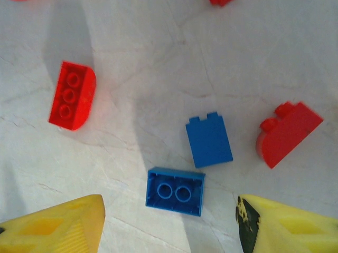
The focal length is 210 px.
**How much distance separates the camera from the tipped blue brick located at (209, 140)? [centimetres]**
roughly 17.3 cm

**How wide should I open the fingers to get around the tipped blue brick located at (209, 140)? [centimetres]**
roughly 3.2 cm

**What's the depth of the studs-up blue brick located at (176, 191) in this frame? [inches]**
roughly 6.8 in

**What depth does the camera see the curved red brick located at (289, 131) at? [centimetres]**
roughly 14.3 cm

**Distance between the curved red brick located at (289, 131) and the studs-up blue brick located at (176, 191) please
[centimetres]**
roughly 9.7 cm

